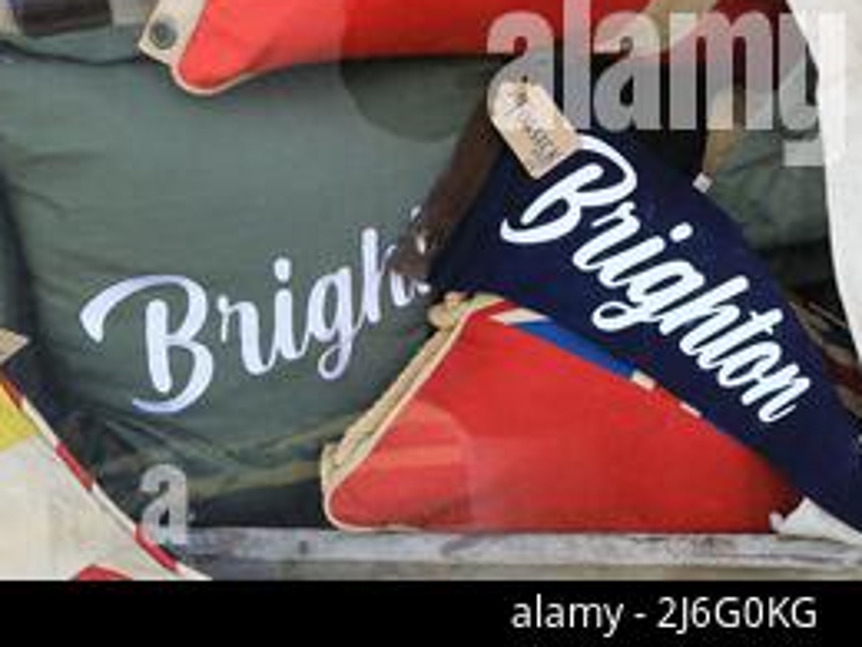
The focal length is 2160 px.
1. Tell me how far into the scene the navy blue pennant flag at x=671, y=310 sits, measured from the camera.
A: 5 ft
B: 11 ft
A: 5 ft
